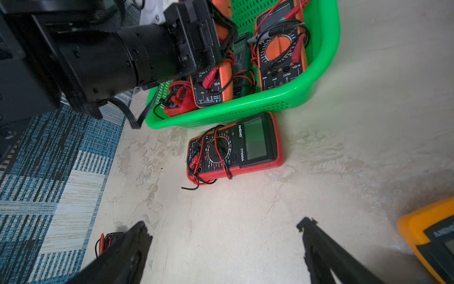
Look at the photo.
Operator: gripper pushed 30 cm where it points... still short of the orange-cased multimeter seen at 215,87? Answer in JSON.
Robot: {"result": false}
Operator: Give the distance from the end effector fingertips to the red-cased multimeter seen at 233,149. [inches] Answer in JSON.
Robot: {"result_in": 7}
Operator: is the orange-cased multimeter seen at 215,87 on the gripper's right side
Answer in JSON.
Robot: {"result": false}
